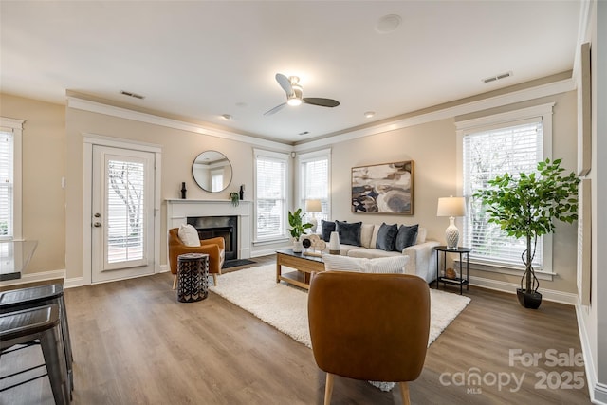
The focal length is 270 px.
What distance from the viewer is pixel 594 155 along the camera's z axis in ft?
5.86

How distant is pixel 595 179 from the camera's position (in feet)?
5.72

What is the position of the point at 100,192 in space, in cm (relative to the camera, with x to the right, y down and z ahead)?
(-319, -16, 427)

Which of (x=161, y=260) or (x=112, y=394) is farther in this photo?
(x=161, y=260)

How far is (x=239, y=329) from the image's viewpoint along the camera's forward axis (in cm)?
275

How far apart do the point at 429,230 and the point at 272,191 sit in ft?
12.0

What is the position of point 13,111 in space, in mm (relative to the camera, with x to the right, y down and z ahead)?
(-4390, -1379, 4129)

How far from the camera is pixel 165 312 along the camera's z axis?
10.4ft

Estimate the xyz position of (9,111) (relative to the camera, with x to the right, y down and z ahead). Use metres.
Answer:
(-4.42, -1.37, 4.10)

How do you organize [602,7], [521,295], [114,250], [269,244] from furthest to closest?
[269,244] → [114,250] → [521,295] → [602,7]

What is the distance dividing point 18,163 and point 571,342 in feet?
23.6

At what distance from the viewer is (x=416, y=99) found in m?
4.25

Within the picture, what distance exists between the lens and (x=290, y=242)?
6996 mm

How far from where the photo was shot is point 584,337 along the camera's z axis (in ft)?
7.64

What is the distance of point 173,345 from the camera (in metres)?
2.44

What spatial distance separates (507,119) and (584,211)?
228 cm

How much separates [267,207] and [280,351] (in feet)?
14.8

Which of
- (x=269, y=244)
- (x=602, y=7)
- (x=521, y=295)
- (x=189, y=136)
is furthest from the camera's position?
(x=269, y=244)

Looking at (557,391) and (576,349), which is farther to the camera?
(576,349)

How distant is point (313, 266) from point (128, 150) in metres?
3.62

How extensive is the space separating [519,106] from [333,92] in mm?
2548

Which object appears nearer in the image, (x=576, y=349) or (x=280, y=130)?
(x=576, y=349)

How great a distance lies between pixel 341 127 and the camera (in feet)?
19.1
